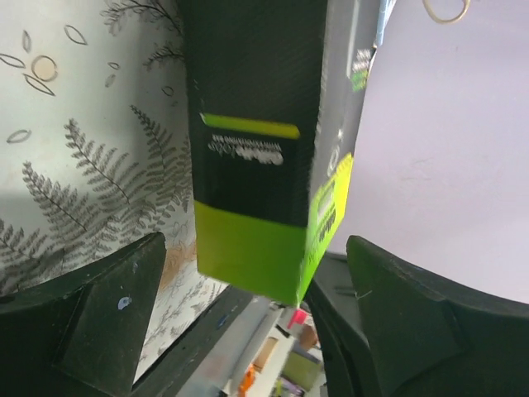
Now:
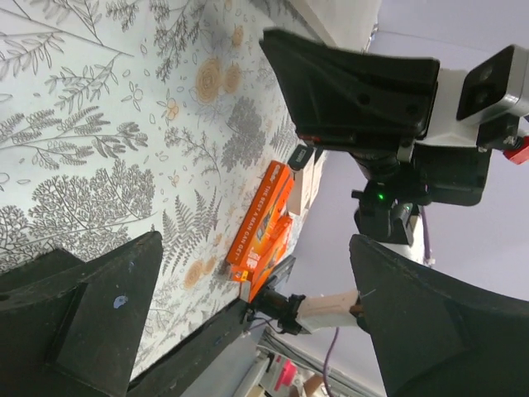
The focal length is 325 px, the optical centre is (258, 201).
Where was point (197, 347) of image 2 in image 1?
[193, 342]
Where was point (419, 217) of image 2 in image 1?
out of view
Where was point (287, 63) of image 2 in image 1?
moved
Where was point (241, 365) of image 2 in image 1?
[253, 322]
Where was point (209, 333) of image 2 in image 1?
[209, 319]
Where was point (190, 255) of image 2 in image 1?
hidden
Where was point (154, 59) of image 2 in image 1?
out of view
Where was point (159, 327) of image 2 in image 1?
hidden
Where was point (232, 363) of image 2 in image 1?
[243, 328]
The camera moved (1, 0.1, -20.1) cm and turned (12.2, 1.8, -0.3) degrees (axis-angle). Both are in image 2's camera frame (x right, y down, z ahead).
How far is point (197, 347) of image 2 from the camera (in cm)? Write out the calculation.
Match in image 1: (193, 342)
Lens distortion: small
Corrected for the turn = (193, 342) rotated by (-12.2, -1.8, 0.3) degrees = (172, 435)
Disparity in y = 435 - 347 = 88 px
Pixels from centre = 435 - 201 = 234 px
Depth = (focal length * move down - pixels from centre * move ahead) / disparity = (325 * 0.1 - 234 * (-20.1)) / 88 = (32.5 - (-4703.4)) / 88 = 4735.9 / 88 = 53.8 cm
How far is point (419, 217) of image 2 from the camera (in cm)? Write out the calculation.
Match in image 1: out of view, so can't triangulate
Depth ≈ 38.7 cm
